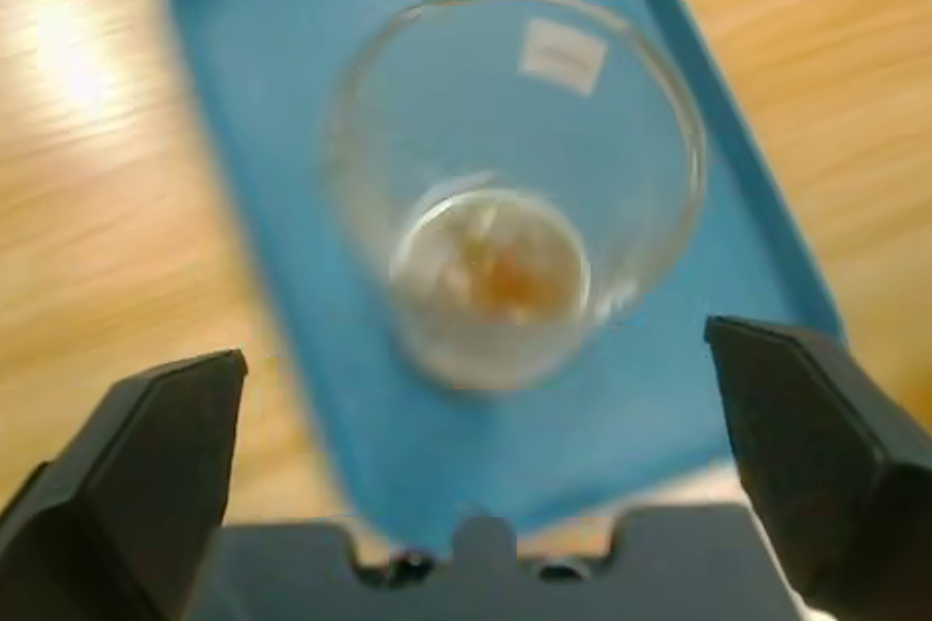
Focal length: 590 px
### Am I right that the small white sticker is wider than 70 millimetres? (Y/N)
N

### Looking at this photo, what's the depth of the small white sticker, in mm?
211 millimetres

